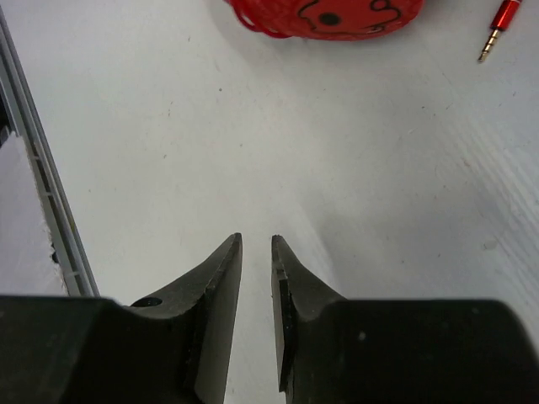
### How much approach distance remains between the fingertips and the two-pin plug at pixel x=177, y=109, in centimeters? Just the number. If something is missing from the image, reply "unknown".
unknown

